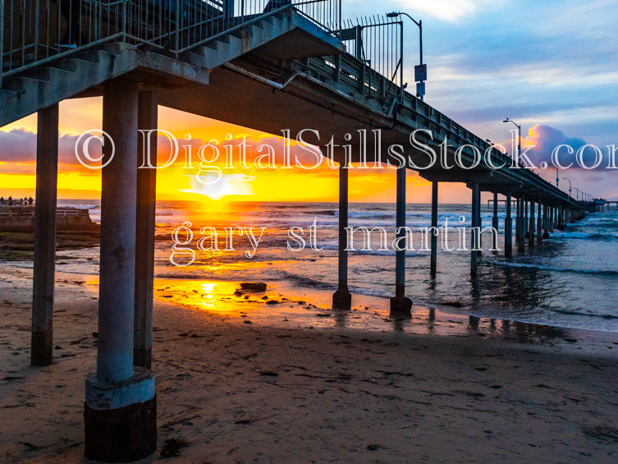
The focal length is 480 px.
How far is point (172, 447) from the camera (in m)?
5.23
